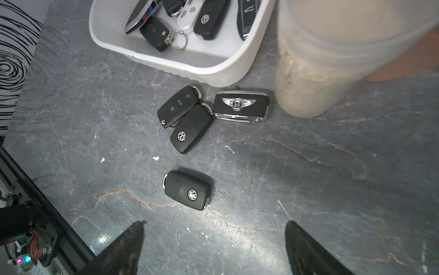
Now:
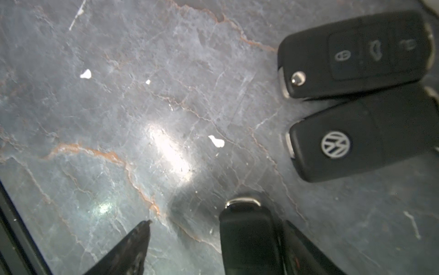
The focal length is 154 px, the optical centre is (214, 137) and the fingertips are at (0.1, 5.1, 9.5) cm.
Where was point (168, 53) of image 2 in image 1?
[129, 135]
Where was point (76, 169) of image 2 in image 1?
[107, 205]
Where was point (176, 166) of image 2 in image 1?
[145, 178]
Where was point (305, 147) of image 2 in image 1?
[174, 142]
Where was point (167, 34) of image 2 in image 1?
[127, 128]
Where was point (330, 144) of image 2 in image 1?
[180, 137]
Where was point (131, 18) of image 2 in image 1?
[113, 129]
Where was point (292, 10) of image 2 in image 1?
[162, 98]
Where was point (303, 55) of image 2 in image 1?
[162, 113]
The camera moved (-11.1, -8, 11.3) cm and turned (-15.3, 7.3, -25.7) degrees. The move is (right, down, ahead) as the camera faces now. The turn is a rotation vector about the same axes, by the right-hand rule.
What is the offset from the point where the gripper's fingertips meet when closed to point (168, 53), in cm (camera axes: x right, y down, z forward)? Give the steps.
Same point in image 1: (129, 135)
Lens distortion: small
With the camera's turn undone = (129, 135) rotated by (15.3, -7.3, 25.7) degrees = (115, 43)
Disparity in x = 115 - 168 = -53 px
Pixels from centre = 115 - 214 = -99 px
Depth = (focal length * move right - pixels from centre * move ahead) / disparity = (154 * (-11.1) - (-99) * 11.3) / (-53) = (-1709.4 - (-1118.7)) / (-53) = -590.7 / (-53) = 11.1 cm
Right of the camera ~ -3.4 cm
Down from the camera ~ -5.6 cm
From the fingertips = (right, down, depth) - fingertips = (-3.4, -5.6, 11.1) - (0.1, 5.1, 9.5) = (-3.5, -10.7, 1.6) cm
Between the fingers? no
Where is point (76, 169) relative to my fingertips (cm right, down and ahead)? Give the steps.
Same point in image 1: (107, 205)
Lens distortion: small, but non-square pixels can throw off triangulation
Depth by eye ~ 12.9 cm
Right of the camera ~ -11.6 cm
Down from the camera ~ 2.5 cm
From the fingertips = (right, down, depth) - fingertips = (-11.6, 2.5, 12.9) - (0.1, 5.1, 9.5) = (-11.7, -2.6, 3.4) cm
Between the fingers? no
